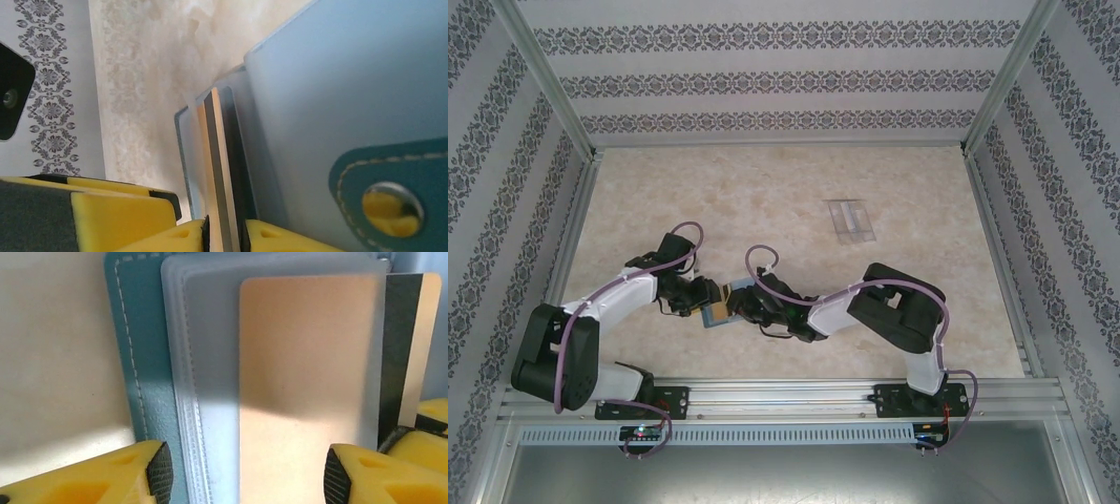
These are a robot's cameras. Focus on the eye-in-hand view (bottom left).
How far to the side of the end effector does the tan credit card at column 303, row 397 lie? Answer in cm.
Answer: 1.5 centimetres to the right
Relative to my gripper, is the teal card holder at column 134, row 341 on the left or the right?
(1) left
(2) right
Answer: 1
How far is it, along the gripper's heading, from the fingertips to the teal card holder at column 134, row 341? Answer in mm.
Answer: 10 millimetres
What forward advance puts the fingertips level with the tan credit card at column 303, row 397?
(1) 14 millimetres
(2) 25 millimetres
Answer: 1
